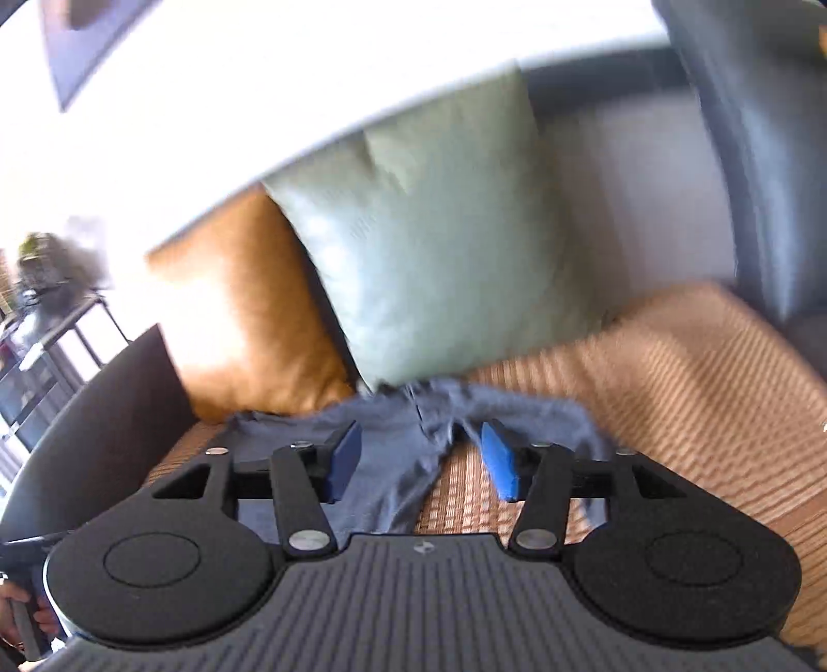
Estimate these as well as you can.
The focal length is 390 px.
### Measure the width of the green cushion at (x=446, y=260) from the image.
approximately 36.4 cm

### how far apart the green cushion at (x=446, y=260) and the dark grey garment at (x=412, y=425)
approximately 23.1 cm

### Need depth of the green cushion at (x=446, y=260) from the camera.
approximately 51.8 cm

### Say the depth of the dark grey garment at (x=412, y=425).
approximately 53.2 cm

